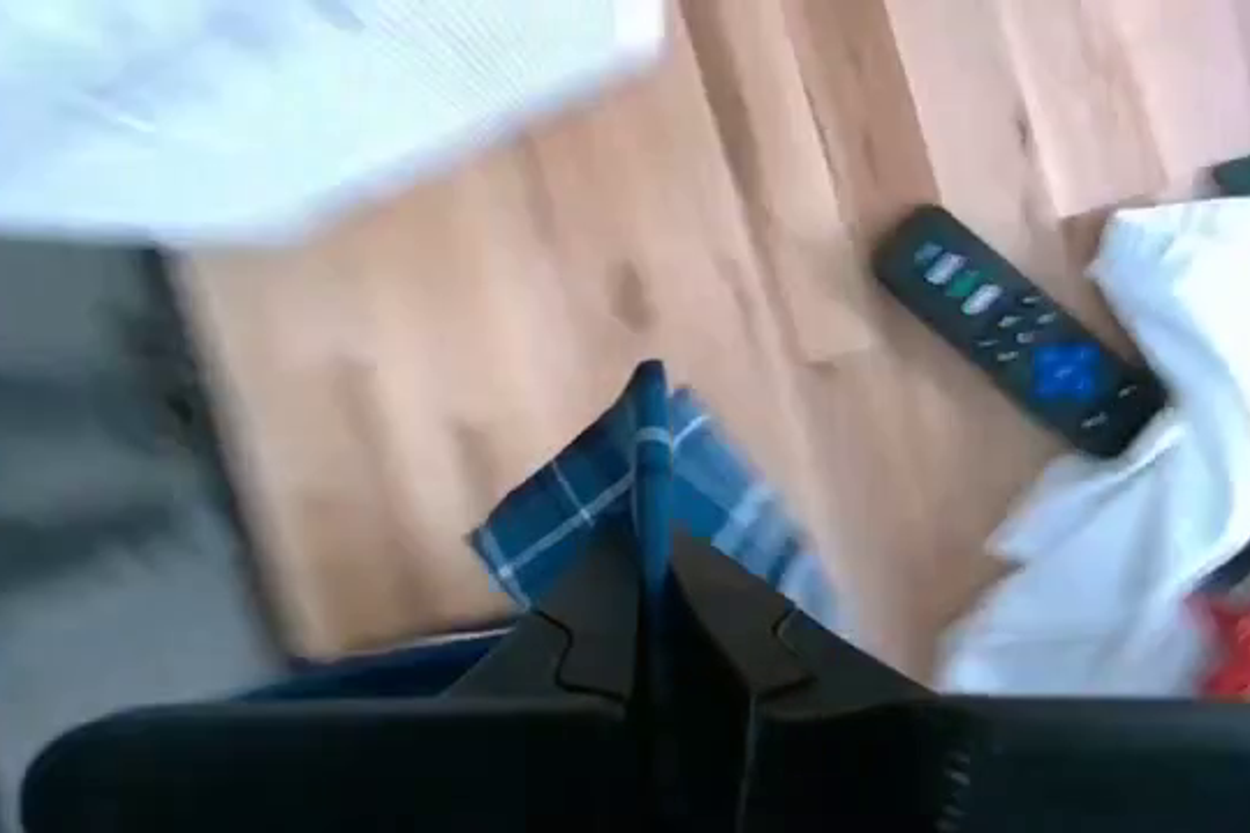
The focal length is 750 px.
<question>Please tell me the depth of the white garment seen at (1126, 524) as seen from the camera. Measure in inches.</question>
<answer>12.1 inches</answer>
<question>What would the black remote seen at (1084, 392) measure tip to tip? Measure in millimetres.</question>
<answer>135 millimetres</answer>
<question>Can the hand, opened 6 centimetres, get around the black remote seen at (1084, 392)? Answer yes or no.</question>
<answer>yes</answer>
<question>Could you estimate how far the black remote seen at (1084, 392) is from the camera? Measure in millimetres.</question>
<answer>322 millimetres</answer>
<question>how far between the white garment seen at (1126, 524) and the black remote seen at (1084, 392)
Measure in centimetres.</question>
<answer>5.8 centimetres</answer>
